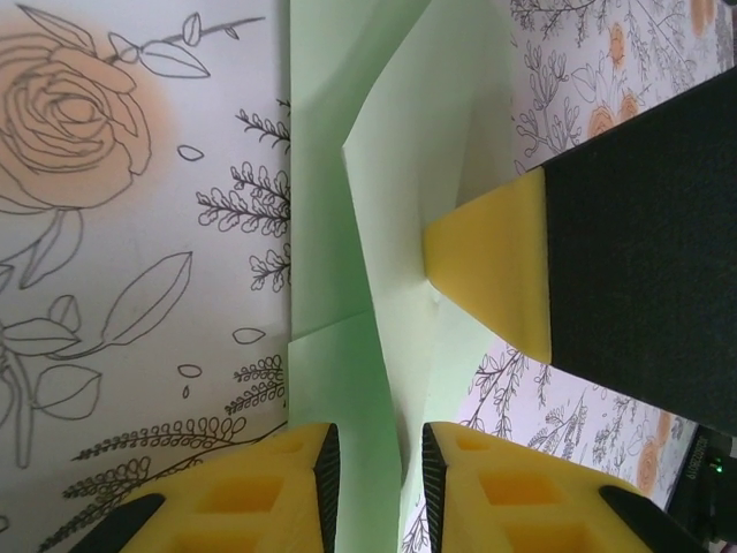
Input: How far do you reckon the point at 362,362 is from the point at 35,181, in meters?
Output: About 0.076 meters.
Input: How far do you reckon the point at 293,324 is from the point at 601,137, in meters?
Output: About 0.069 meters.
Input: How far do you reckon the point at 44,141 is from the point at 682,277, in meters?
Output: About 0.097 meters.
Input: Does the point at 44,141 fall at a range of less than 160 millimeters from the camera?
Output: Yes.
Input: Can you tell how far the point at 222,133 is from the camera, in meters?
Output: About 0.087 meters.
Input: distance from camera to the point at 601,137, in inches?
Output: About 2.7 inches.
